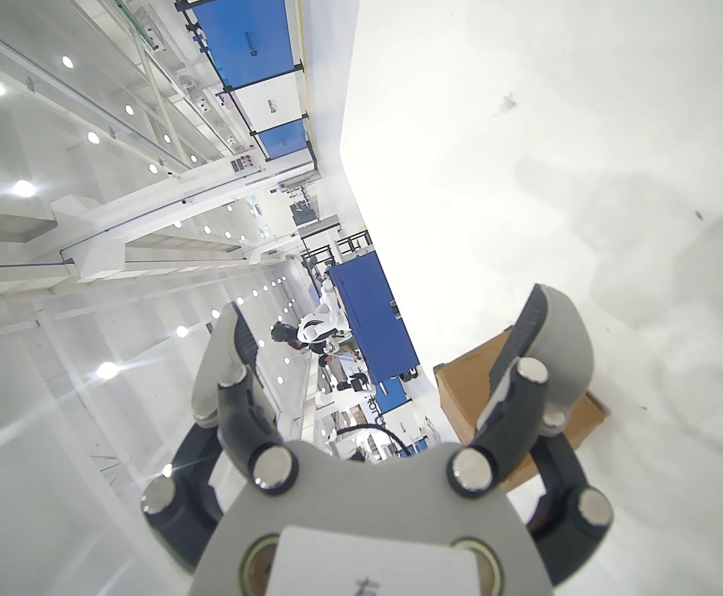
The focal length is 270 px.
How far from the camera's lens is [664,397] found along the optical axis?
13.1 centimetres

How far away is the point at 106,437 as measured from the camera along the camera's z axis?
302.3cm

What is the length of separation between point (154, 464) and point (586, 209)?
5055 mm

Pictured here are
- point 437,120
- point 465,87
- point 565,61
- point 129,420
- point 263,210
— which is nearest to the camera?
point 565,61

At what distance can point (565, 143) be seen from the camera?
0.436ft

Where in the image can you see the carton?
(469, 379)

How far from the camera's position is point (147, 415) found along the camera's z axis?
143.01 inches

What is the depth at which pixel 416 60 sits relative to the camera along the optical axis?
0.711 feet

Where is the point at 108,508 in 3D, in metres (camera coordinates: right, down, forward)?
(-2.955, 2.450, 2.626)

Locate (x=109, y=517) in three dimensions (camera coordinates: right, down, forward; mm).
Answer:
(-2919, 2529, 2590)

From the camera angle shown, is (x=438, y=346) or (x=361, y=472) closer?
(x=361, y=472)

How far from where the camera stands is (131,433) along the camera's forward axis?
10.867 ft

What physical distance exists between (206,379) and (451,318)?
32.2cm

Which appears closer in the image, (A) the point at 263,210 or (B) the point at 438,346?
(B) the point at 438,346

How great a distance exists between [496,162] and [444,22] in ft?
0.33

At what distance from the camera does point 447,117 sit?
0.21 meters

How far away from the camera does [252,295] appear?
6.80 meters

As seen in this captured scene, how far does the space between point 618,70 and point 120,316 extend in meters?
5.64
